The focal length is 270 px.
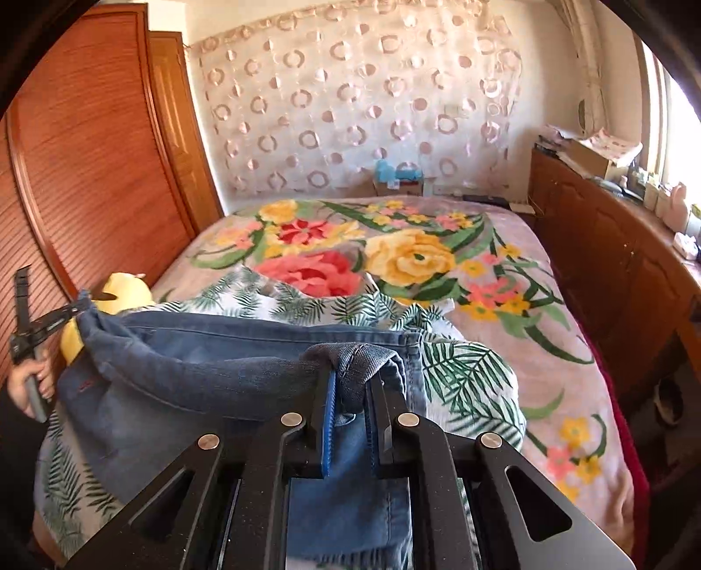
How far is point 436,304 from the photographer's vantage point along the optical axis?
2.195 ft

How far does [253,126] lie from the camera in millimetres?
1595

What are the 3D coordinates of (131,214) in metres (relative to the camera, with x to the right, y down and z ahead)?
(-0.853, -0.346, 0.794)

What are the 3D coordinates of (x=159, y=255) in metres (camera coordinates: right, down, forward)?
(-0.812, -0.202, 0.973)

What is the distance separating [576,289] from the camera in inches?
42.06

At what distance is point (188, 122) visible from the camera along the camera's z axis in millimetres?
1447

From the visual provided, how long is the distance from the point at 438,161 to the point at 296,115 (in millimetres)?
1003

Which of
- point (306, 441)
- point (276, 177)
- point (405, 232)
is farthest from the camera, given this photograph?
point (276, 177)

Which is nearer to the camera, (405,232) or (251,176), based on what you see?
(405,232)

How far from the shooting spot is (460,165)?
156.4cm

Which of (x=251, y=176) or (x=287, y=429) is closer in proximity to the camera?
(x=287, y=429)

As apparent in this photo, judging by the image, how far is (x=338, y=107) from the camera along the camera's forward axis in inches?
57.71

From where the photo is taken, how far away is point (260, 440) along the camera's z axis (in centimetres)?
6.7

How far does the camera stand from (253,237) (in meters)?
1.02

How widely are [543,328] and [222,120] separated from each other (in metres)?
2.24

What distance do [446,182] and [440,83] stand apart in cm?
68.8

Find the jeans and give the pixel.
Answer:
[210, 373]

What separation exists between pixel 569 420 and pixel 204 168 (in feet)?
7.99
